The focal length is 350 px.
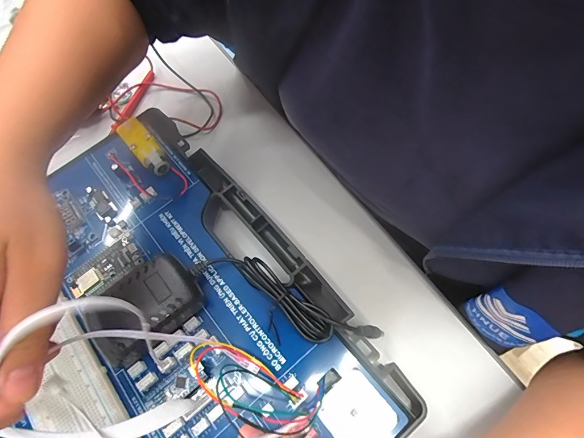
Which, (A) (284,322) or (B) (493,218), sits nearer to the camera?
(B) (493,218)

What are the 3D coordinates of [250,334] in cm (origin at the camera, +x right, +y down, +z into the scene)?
(-3.3, 8.8, 26.1)

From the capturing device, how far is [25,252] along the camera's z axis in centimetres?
14.7

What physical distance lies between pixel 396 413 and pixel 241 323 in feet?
0.403

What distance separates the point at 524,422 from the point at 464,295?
0.288 feet

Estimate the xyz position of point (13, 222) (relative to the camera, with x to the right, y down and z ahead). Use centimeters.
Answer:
(-12.6, 0.1, 14.6)

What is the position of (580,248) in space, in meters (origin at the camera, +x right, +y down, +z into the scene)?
(0.131, 0.013, 0.170)

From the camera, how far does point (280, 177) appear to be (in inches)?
13.88

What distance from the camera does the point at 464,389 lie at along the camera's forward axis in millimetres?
281

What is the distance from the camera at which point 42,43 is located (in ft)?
0.666

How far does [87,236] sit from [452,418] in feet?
1.083

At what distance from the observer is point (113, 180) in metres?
0.311

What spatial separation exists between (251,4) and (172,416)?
24.6 centimetres

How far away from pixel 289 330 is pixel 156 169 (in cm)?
17.9

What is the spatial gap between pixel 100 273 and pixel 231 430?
6.02 inches

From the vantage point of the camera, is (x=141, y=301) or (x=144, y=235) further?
(x=144, y=235)

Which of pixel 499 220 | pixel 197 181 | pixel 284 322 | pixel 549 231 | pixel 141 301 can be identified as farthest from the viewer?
pixel 197 181

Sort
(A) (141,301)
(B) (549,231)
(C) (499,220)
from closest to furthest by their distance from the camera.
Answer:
(B) (549,231)
(C) (499,220)
(A) (141,301)

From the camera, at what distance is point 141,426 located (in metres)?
0.188

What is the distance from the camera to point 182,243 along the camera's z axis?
0.952 feet

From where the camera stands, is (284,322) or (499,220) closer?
(499,220)

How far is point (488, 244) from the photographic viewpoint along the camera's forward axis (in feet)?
0.669

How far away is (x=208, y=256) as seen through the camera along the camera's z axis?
0.285 metres
